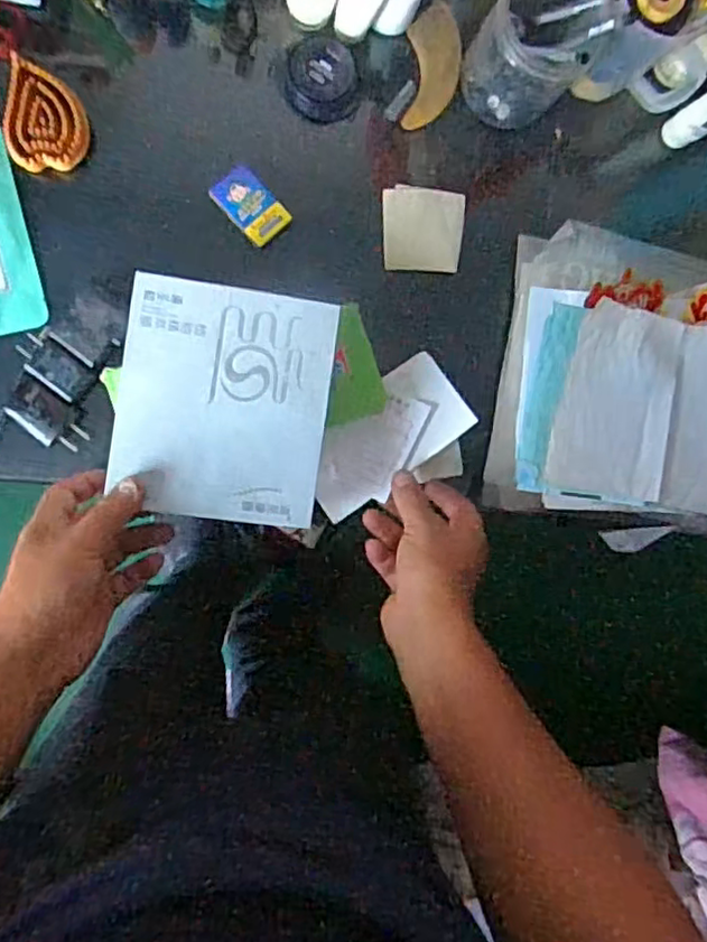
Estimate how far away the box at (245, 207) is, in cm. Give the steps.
Edges: (223, 177), (277, 236)
True span ≈ 6.4 cm
Span in pixels = √((277 - 223)² + (236 - 177)²) = 80 px
Focal length ≈ 710 px
Depth = focal length × true span / span in pixels = 710 × 6.4 / 80 = 56.8 cm
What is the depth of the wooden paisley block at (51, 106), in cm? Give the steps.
Edges: (29, 60), (30, 174)
True span ≈ 8.7 cm
Span in pixels = √((30 - 29)² + (174 - 60)²) = 114 px
Depth = focal length × true span / span in pixels = 710 × 8.7 / 114 = 54.2 cm
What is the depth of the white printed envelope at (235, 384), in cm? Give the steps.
Edges: (235, 287), (203, 518)
True span ≈ 16.6 cm
Span in pixels = √((235 - 203)² + (518 - 287)²) = 233 px
Depth = focal length × true span / span in pixels = 710 × 16.6 / 233 = 50.6 cm
